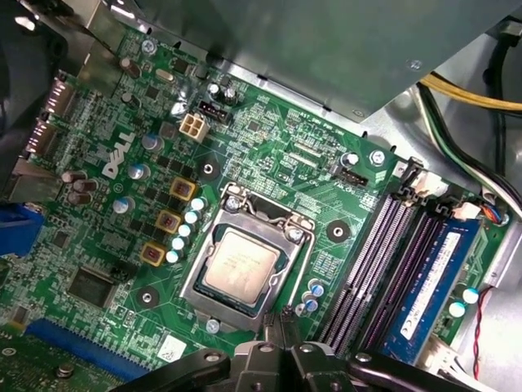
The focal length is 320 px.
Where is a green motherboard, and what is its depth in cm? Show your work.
Pixel: (271, 147)
Edge pixels: (123, 356), (252, 86)
Apparent size = √((252 − 123)² + (356 − 86)²) = 299 px
Actual size ≈ 15.9 cm
Depth = focal length × actual size / apparent size = 320 × 15.9 / 299 = 17.0 cm
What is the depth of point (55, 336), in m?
0.16
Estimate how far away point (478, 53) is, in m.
0.18
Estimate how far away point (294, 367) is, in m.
0.10
